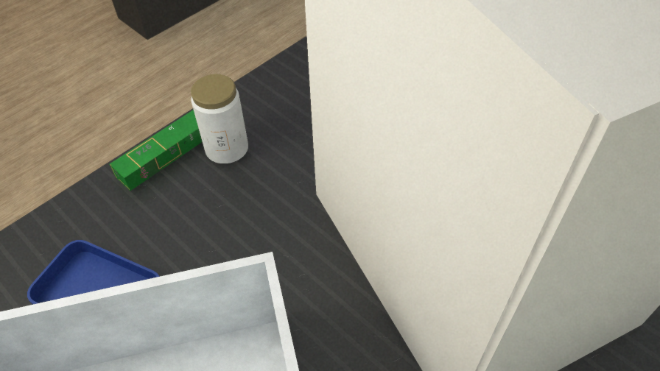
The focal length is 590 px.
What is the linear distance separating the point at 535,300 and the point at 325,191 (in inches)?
18.81

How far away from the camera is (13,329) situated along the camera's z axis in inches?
27.71

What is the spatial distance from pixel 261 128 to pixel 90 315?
49.6 centimetres

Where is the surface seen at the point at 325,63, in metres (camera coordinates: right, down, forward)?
(-0.006, -0.150, 0.721)

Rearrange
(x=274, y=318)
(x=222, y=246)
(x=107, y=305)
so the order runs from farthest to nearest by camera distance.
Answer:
(x=222, y=246) > (x=274, y=318) > (x=107, y=305)

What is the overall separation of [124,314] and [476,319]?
0.435m

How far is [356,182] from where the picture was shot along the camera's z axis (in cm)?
77.8

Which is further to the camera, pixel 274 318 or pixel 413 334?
pixel 274 318

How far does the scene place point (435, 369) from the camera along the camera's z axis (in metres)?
0.756

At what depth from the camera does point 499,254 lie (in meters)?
0.491

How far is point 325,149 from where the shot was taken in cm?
85.7

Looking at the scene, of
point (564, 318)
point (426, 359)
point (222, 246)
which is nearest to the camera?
point (564, 318)

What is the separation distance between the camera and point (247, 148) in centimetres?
106.5

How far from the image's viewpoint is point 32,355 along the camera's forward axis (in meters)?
0.760

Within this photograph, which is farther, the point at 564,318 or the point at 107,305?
the point at 107,305

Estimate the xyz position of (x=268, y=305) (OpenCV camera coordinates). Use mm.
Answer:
(-85, 166, 813)

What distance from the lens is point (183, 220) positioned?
38.43 inches

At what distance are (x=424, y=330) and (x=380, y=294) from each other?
0.439 ft

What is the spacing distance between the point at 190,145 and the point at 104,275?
281mm

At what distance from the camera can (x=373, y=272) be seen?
85.9 centimetres

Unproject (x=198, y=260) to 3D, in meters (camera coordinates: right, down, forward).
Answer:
(-0.207, 0.119, 0.927)

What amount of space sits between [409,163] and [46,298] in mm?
617

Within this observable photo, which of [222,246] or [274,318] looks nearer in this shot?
[274,318]
